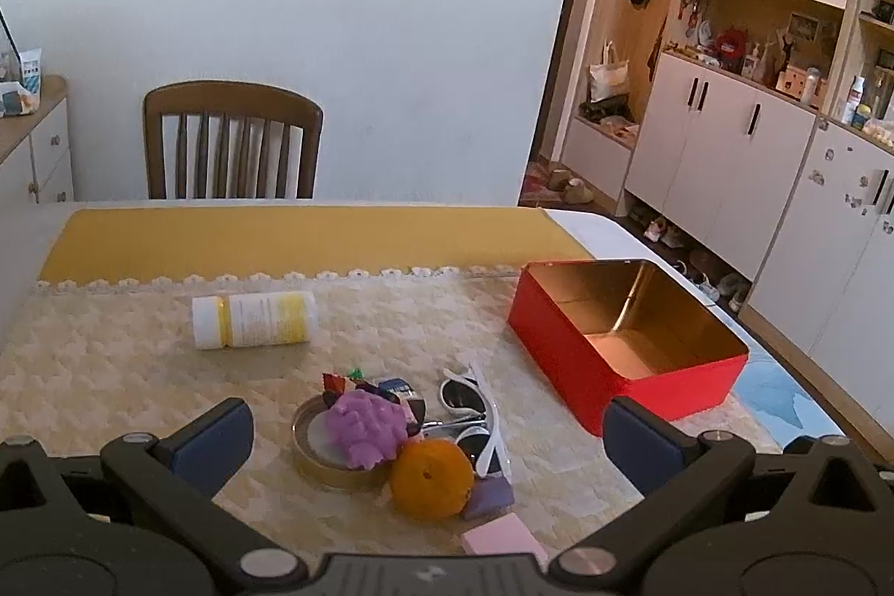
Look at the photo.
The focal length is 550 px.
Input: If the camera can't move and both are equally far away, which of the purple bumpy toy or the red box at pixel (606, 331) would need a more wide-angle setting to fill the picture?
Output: The red box
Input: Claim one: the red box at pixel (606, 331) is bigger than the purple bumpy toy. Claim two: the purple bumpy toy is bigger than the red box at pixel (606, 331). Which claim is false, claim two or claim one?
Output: Claim two
